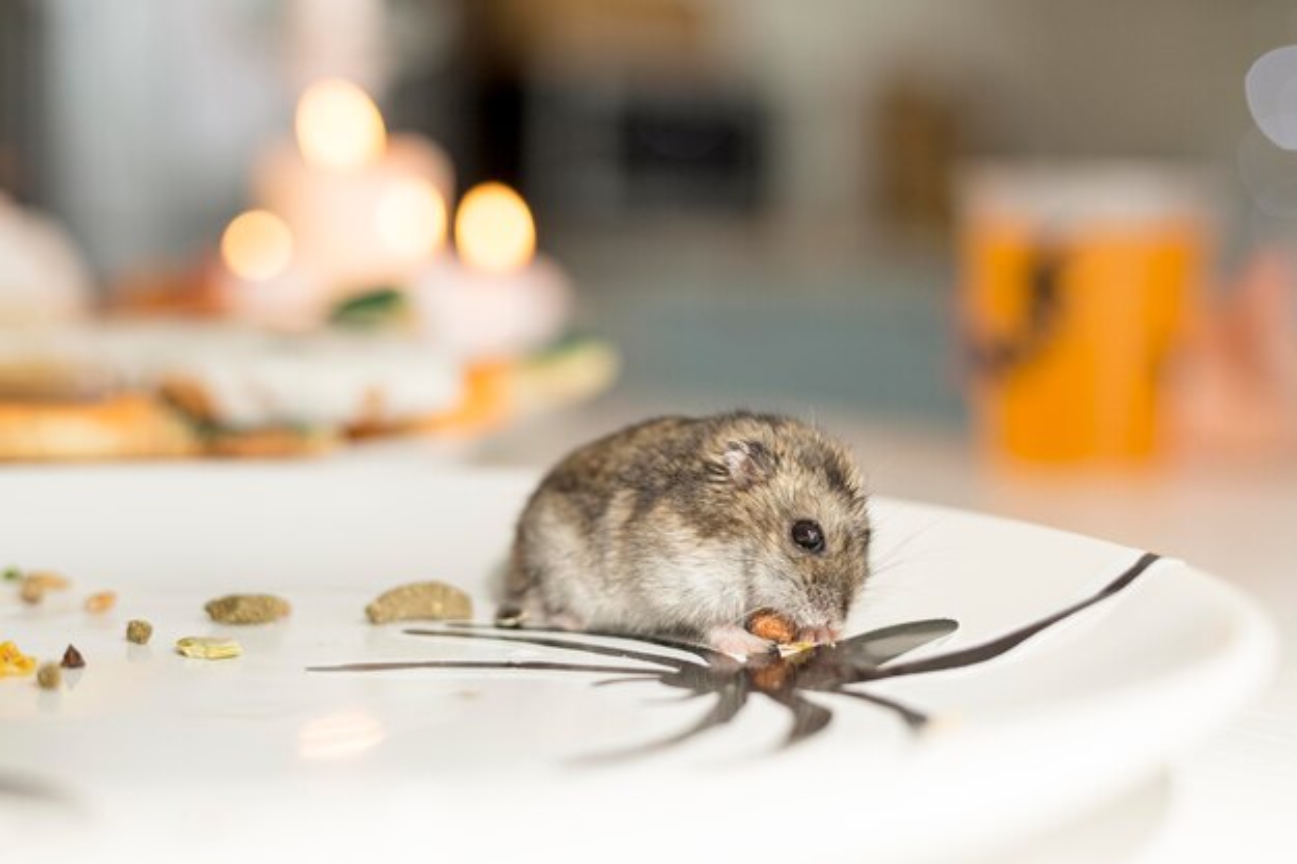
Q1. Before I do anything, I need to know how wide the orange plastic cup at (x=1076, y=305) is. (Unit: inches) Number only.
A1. 3

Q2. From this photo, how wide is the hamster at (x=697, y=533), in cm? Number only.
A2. 4

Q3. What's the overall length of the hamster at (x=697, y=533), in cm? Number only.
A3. 7

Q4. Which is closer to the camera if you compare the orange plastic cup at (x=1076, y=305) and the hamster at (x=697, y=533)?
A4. hamster

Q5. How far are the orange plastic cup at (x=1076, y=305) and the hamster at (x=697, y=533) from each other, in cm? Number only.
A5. 37

